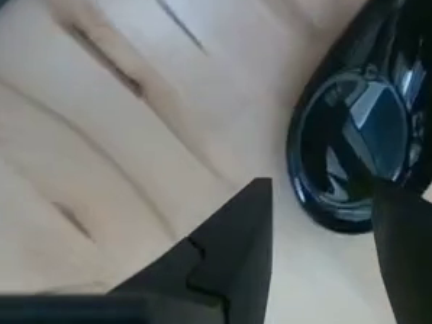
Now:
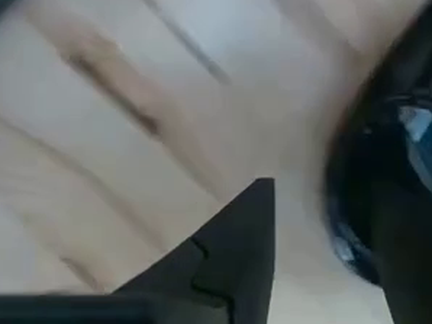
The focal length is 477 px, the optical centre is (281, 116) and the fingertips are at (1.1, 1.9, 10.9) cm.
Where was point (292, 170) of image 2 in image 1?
[260, 130]
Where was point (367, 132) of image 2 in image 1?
[327, 99]
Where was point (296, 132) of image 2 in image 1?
[265, 98]
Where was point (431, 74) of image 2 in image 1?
[379, 53]
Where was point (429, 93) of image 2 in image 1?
[377, 69]
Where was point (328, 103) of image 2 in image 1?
[293, 73]
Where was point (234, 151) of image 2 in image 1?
[212, 113]
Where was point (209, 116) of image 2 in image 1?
[190, 81]
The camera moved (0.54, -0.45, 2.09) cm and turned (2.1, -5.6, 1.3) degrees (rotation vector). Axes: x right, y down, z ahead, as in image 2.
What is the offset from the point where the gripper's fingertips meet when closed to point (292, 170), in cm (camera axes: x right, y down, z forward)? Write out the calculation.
Same point in image 1: (260, 130)
Lens distortion: small
Without the rotation = (260, 130) rotated by (-2.1, 5.6, -1.3) degrees = (307, 147)
Parallax in y = 147 − 170 = -23 px
Pixels from centre = 147 − 116 = 31 px
Depth = (focal length × move down − pixels from centre × move ahead) ÷ parallax = (477 × (-0.45) − 31 × 2.09) ÷ (-23) = (-214.65 − 64.79) ÷ (-23) = -279.44 ÷ (-23) = 12.1 cm
Right of the camera = (x − centre x) × depth ÷ focal length = (292 − 281) × 12.1 ÷ 477 = 0.3 cm
Down from the camera = (y − centre y) × depth ÷ focal length = (170 − 116) × 12.1 ÷ 477 = 1.4 cm
Offset = (right, down, depth) − fingertips = (0.3, 1.4, 12.1) − (1.1, 1.9, 10.9) = (-0.8, -0.5, 1.2) cm
Between the fingers? maybe
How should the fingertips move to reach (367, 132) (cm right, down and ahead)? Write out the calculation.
Same point in image 1: (327, 99)
Lens distortion: small
Without the rotation = (327, 99) rotated by (-2.1, 5.6, -1.3) degrees = (374, 115)
Parallax in y = 115 − 132 = -17 px
Pixels from centre = 115 − 116 = -1 px
Depth = (focal length × move down − pixels from centre × move ahead) ÷ parallax = (477 × (-0.45) − (-1) × 2.09) ÷ (-17) = (-214.65 − (-2.09)) ÷ (-17) = -212.56 ÷ (-17) = 12.5 cm
Right of the camera = (x − centre x) × depth ÷ focal length = (367 − 281) × 12.5 ÷ 477 = 2.3 cm
Down from the camera = (y − centre y) × depth ÷ focal length = (132 − 116) × 12.5 ÷ 477 = 0.4 cm
Offset = (right, down, depth) − fingertips = (2.3, 0.4, 12.5) − (1.1, 1.9, 10.9) = (1.2, -1.5, 1.6) cm
Between the fingers? no
